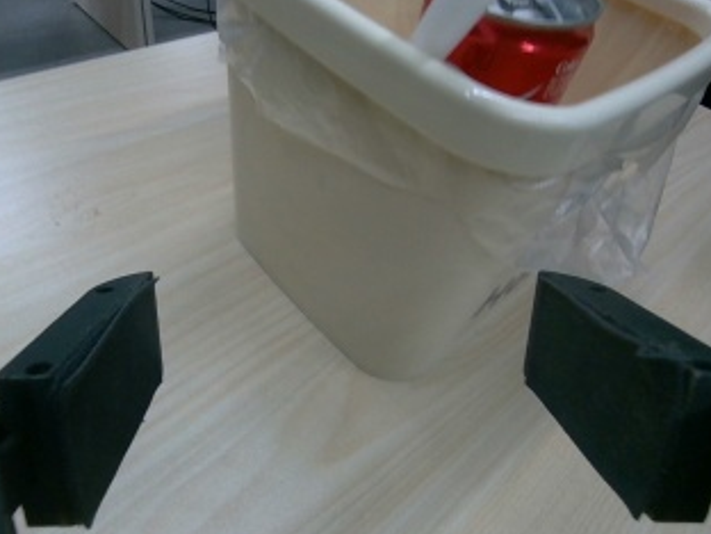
closest to cam between the spot at (64,58) and the spot at (174,240)?
Answer: the spot at (174,240)
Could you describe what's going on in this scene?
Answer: A cream-coloured container lined with a clear plastic bag stands on a pale wood-grain surface, with some items inside it. Two dark gripper fingers reach in from the left and right edges. A bit of grey floor and some dark cables show in the background at the top left.
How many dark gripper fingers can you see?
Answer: Two.
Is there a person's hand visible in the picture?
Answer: No, there isn't.
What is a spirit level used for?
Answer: It is used to check whether a surface is perfectly horizontal or vertical.
